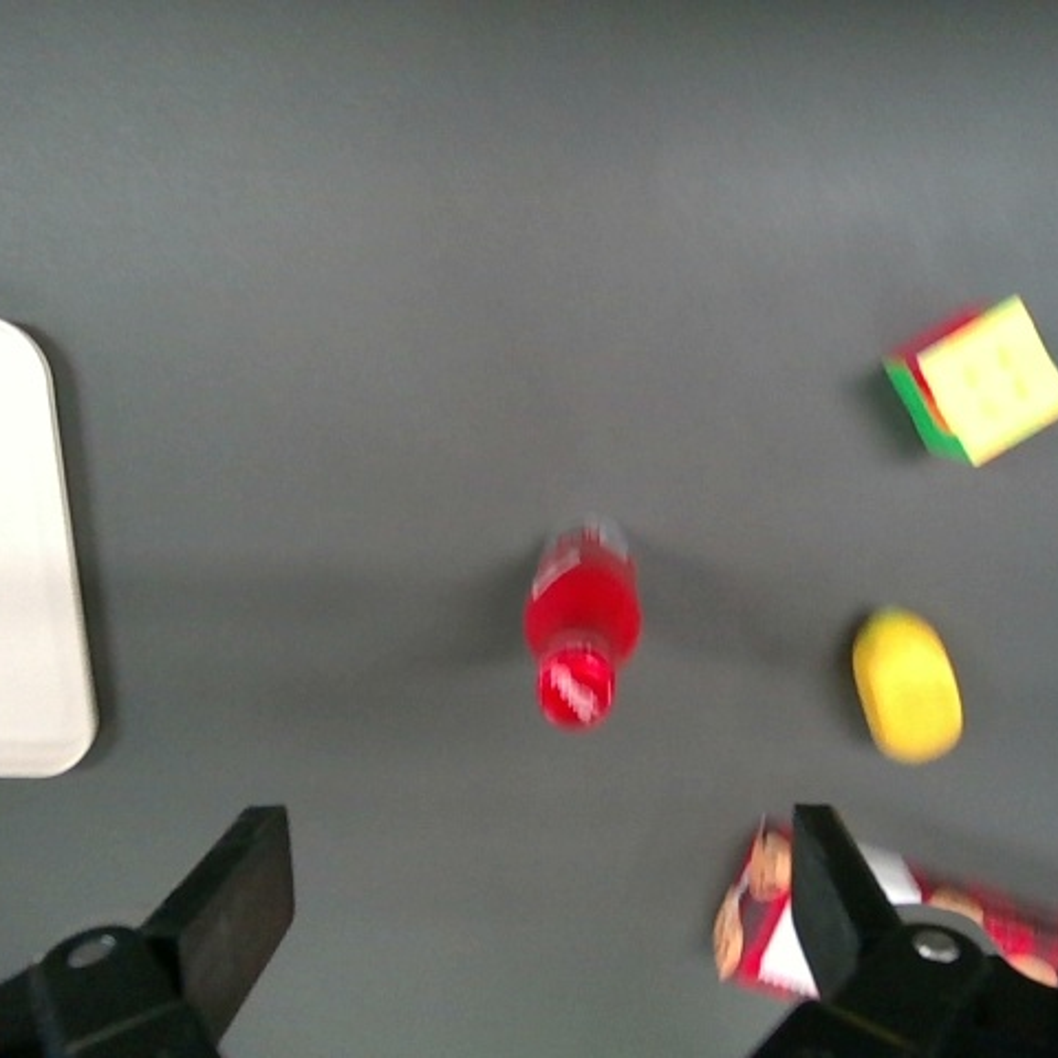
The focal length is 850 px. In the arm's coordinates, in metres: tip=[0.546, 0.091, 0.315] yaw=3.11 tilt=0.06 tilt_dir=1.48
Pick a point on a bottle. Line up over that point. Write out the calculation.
Bottle: pixel (583, 605)
Where the gripper would land: (573, 512)
Gap right in the picture: about 0.007 m
Gap up in the picture: about -0.018 m
Picture right, in the arm's axes = (cos(yaw), sin(yaw)) = (cos(3.11), sin(3.11)) = (-1.000, 0.032)
Picture up, in the arm's axes = (-sin(yaw), cos(yaw)) = (-0.032, -1.000)
Move = gap right * picture right + gap up * picture up = 0.007 * (-1.000, 0.032) + (-0.018) * (-0.032, -1.000) = (-0.006, 0.018) m
New position = tip + move = (0.546, 0.091) + (-0.006, 0.018) = (0.540, 0.109) m
Distance to move = sqrt((-0.006)^2 + 0.018^2) = 0.019 m
Lined up to begin with (within 0.02 m)? 0.019 < 0.02, so yes
